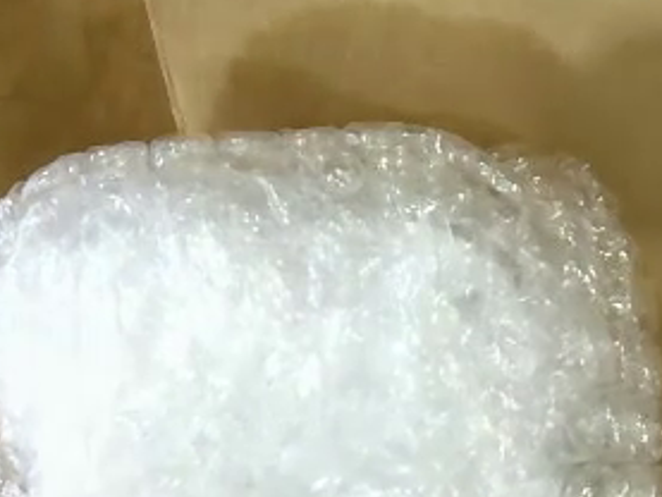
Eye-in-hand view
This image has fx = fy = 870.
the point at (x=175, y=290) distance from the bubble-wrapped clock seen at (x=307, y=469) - 2.6 cm
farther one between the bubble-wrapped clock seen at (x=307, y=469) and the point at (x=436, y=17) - the point at (x=436, y=17)
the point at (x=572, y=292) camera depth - 10.7 cm
